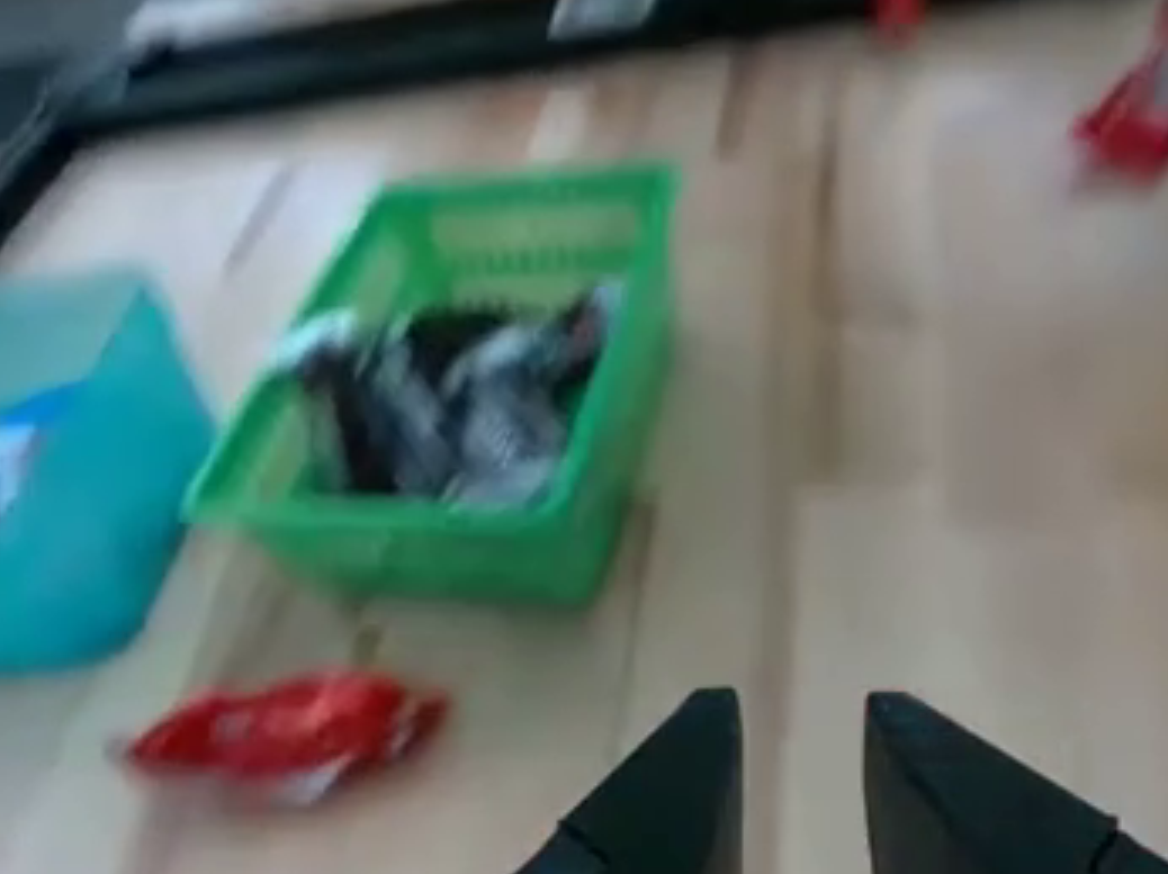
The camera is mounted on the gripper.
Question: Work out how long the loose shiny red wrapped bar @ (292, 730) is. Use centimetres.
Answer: 8.0 cm.

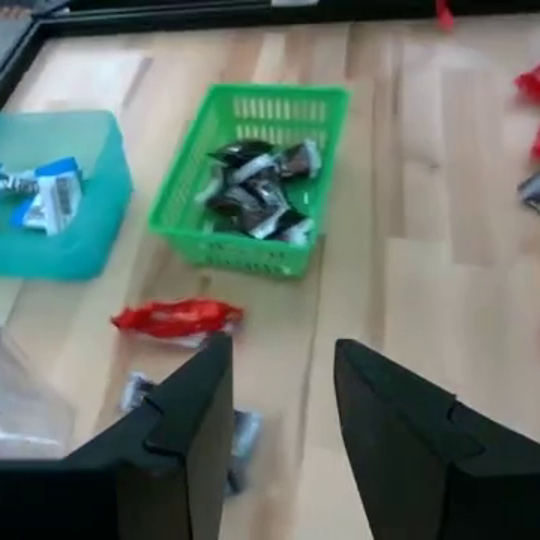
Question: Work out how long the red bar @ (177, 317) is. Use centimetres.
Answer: 8.5 cm.

